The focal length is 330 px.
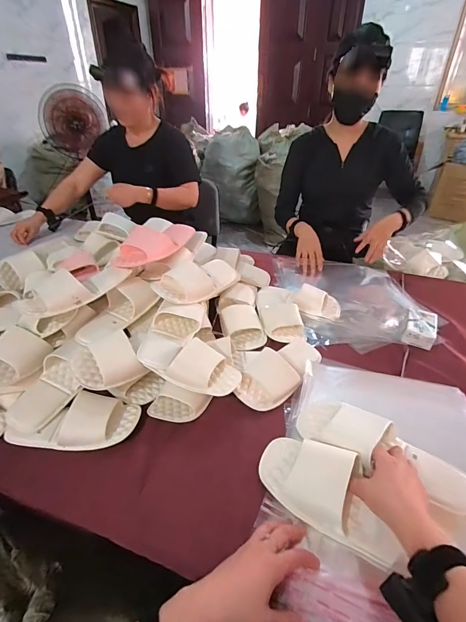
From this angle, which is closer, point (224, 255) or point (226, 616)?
point (226, 616)

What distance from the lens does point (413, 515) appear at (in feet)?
1.24

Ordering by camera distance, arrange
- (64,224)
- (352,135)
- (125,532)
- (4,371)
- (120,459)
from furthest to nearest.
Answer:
(64,224), (352,135), (4,371), (120,459), (125,532)

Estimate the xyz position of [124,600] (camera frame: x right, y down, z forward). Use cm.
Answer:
(-20.9, 55.9, 63.4)

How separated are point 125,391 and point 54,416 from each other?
13.2 cm

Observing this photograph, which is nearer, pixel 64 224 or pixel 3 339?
pixel 3 339

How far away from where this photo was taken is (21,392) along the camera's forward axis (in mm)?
634

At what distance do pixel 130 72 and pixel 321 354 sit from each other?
3.873ft

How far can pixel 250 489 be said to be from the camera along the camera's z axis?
0.53 m

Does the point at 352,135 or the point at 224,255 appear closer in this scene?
the point at 224,255

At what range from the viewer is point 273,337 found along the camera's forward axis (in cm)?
81.6

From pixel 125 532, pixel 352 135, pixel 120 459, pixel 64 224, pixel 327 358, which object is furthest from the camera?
pixel 64 224

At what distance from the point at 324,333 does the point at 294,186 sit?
0.75 meters

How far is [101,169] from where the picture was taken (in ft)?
5.00

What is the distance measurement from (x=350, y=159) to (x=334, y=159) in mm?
62

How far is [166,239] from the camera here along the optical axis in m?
0.79

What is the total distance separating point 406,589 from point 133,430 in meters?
0.46

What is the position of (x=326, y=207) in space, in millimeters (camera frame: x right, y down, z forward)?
(386, -428, 1362)

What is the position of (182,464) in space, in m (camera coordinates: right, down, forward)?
(-0.087, 0.260, 0.558)

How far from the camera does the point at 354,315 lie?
0.94 m

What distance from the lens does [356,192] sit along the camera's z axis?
1.29m

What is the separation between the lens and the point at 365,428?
54.5 centimetres

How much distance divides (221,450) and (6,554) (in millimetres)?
392
